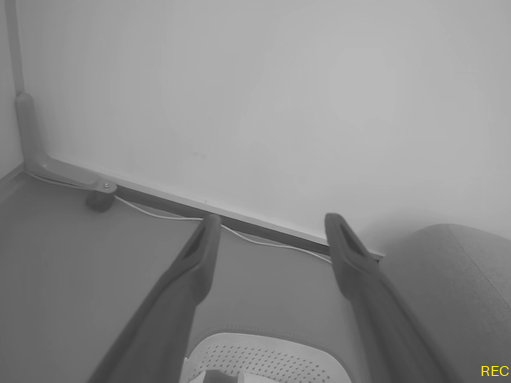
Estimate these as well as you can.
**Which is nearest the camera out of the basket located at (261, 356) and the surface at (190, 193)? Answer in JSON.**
{"answer": "basket located at (261, 356)"}

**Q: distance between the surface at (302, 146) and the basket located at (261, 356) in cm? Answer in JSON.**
{"answer_cm": 46.4}

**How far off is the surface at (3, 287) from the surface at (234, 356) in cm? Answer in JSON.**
{"answer_cm": 45.7}

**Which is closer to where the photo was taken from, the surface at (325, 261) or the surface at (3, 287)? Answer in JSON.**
{"answer": "surface at (3, 287)"}

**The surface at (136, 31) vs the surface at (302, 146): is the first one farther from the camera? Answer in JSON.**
{"answer": false}

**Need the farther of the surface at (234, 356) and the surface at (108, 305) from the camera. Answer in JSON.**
{"answer": "surface at (108, 305)"}

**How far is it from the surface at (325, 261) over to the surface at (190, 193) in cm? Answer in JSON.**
{"answer_cm": 48.6}

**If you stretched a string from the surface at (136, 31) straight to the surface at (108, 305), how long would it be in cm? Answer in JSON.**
{"answer_cm": 54.7}

